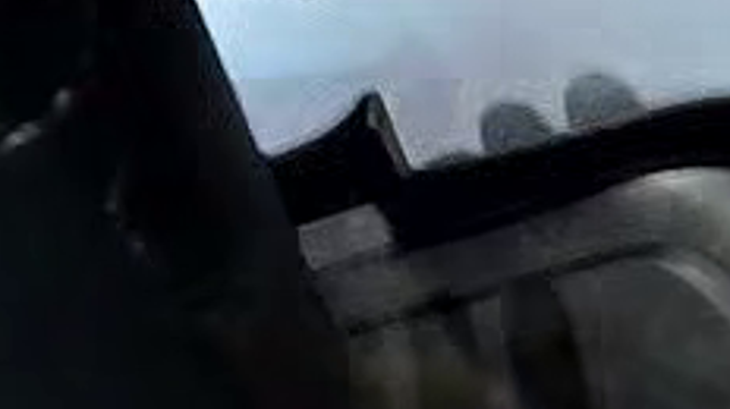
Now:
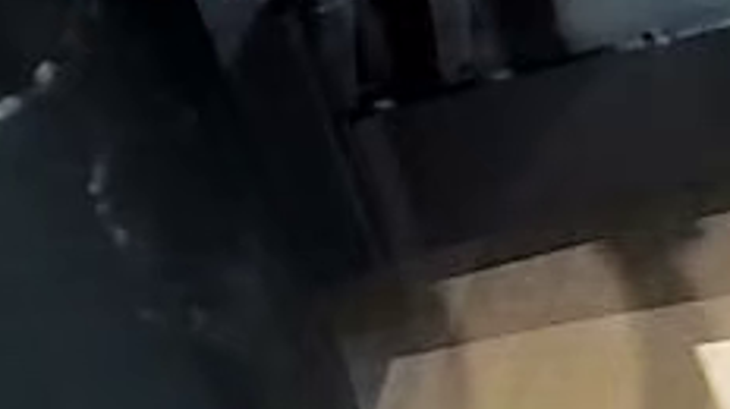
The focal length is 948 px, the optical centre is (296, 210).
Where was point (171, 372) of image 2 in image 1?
on the gripper
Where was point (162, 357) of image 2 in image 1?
on the gripper
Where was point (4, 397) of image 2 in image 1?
on the gripper
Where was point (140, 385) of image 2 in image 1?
on the gripper
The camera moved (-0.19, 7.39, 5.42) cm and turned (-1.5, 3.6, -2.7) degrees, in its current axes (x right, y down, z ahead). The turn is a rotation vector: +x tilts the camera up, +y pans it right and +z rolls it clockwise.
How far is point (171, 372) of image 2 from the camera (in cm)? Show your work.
Same point in image 1: it moves with the camera, so can't triangulate
Depth ≈ 6.5 cm
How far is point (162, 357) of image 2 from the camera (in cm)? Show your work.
Same point in image 1: it moves with the camera, so can't triangulate
Depth ≈ 6.5 cm
